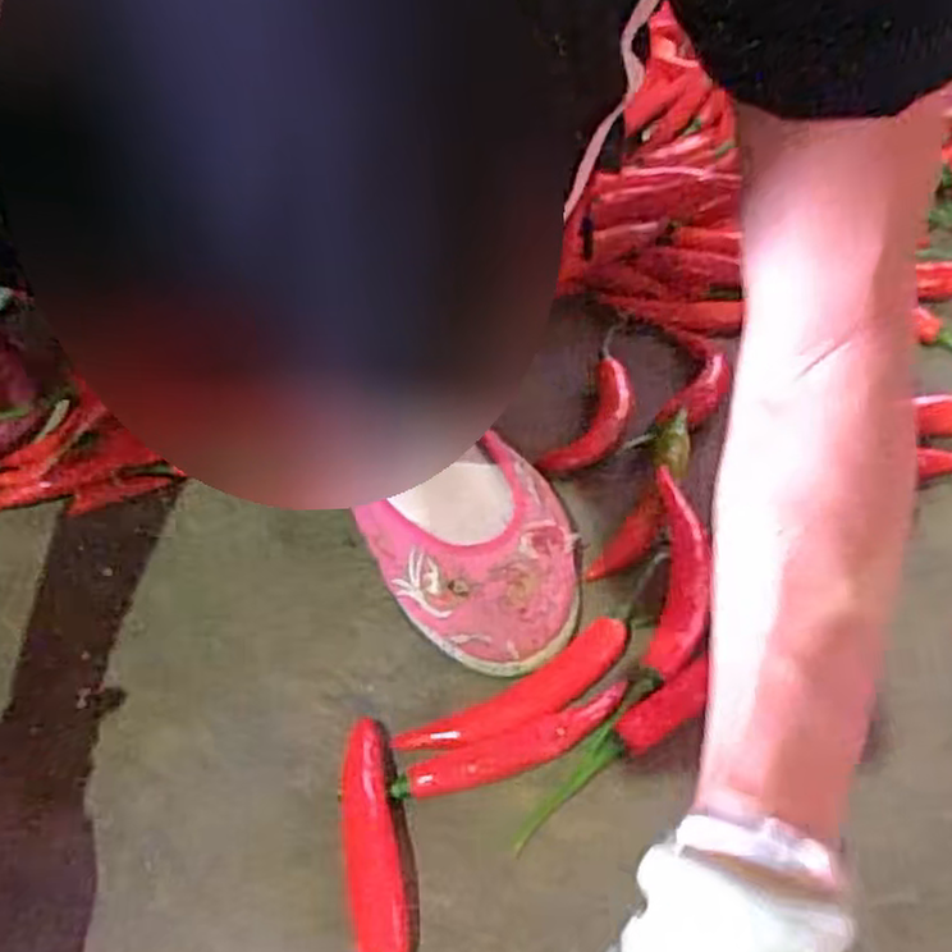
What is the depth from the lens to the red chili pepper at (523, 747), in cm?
40.8
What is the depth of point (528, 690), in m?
0.415
